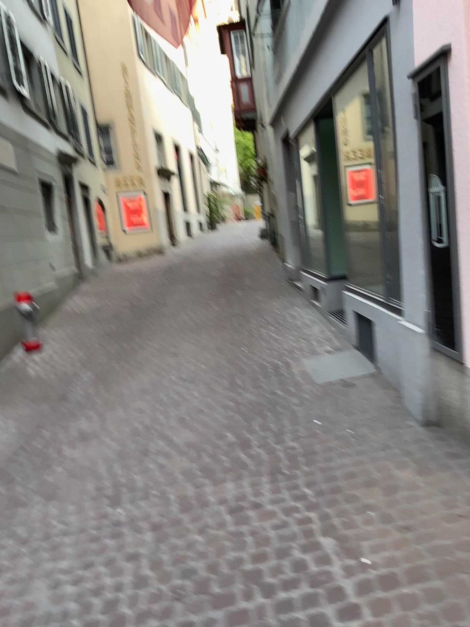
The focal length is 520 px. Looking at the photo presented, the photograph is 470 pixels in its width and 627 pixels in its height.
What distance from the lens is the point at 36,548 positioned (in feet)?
9.04

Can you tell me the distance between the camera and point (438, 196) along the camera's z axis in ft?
8.98

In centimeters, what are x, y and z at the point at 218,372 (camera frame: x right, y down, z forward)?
(-17, 57, 491)

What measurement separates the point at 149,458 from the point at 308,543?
1465 mm

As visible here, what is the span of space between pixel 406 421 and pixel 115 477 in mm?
1884

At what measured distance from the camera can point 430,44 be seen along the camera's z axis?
2598 mm

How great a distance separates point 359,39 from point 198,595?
3675 mm

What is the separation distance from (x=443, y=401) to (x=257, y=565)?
1.47m

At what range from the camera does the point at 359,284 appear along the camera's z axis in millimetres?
4934

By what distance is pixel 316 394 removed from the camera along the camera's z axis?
4.00 m

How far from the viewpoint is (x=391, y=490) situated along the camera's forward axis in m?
2.60

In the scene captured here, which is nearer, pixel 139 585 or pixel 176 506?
pixel 139 585

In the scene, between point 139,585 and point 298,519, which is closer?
point 139,585

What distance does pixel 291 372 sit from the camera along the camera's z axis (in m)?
4.57

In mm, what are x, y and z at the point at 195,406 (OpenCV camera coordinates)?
(-323, 763, 4188)

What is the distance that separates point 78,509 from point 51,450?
988 mm

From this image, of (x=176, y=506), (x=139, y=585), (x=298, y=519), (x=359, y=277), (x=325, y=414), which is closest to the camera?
(x=139, y=585)

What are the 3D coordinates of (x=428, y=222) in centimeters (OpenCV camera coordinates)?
(106, -49, 288)

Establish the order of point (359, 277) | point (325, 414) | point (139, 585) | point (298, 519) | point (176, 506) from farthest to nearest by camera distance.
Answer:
point (359, 277) → point (325, 414) → point (176, 506) → point (298, 519) → point (139, 585)

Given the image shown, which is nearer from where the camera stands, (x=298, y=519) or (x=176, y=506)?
(x=298, y=519)

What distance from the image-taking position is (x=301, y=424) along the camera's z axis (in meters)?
3.55

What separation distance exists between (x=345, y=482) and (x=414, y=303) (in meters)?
1.13

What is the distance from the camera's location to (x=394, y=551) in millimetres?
2182
